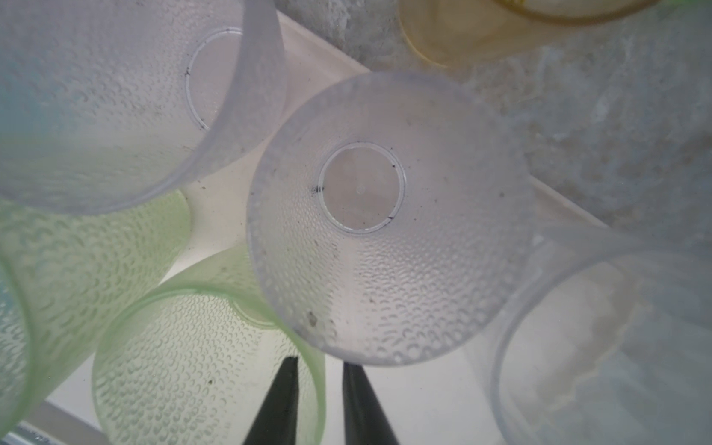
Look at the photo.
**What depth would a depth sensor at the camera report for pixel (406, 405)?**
~18.5 cm.

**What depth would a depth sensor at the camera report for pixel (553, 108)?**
~15.3 cm.

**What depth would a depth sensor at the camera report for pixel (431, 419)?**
~18.8 cm.

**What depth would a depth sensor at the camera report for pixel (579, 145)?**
~15.8 cm.

